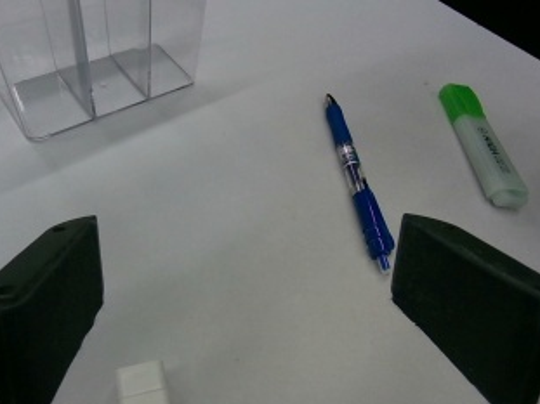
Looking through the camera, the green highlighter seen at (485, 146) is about 27.6 centimeters away.
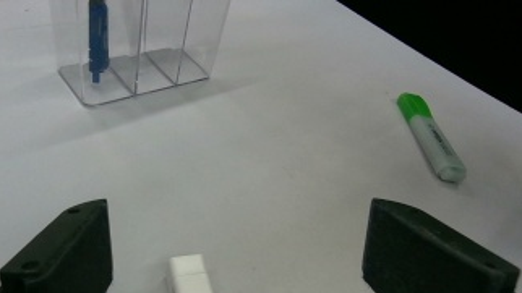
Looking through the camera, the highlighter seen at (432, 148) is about 32.6 centimeters away.
